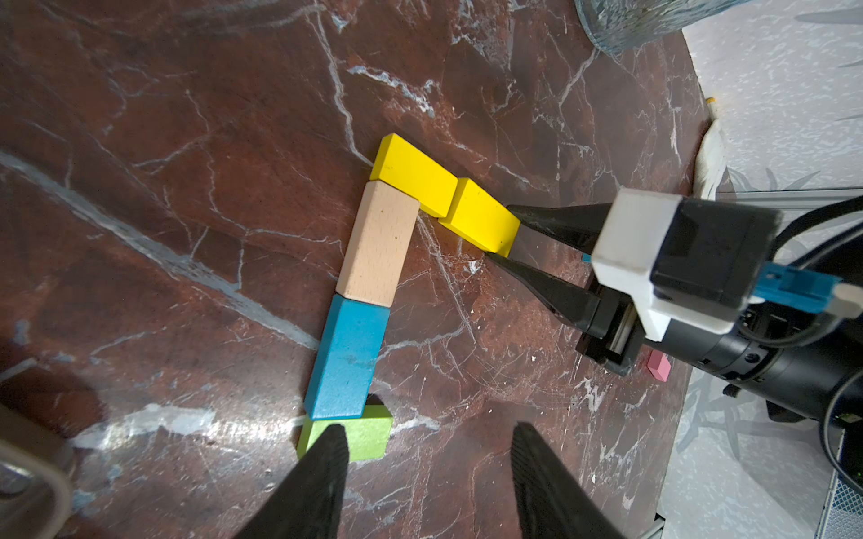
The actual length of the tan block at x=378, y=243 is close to 2.3 inches.
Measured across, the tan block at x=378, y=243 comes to 1.2 inches.
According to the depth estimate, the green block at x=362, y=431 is 6.8 inches from the camera.
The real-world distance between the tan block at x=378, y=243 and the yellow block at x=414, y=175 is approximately 1.6 inches.
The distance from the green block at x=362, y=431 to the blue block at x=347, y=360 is 1.8 inches.
